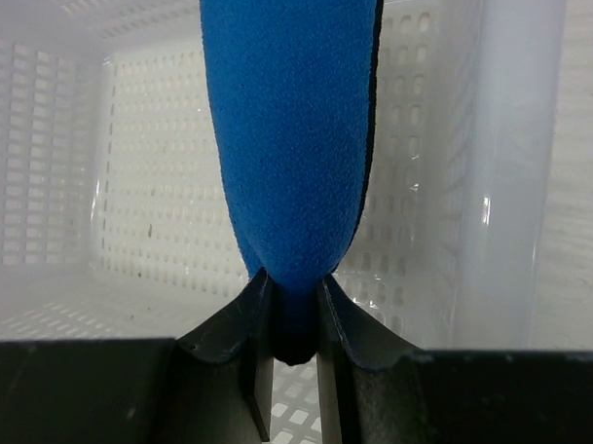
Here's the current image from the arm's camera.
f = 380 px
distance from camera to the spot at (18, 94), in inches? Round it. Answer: Roughly 11 inches
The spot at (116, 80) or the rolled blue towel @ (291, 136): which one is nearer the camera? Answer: The rolled blue towel @ (291, 136)
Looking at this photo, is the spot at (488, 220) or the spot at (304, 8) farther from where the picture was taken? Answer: The spot at (488, 220)
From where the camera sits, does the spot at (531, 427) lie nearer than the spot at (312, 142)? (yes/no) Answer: Yes
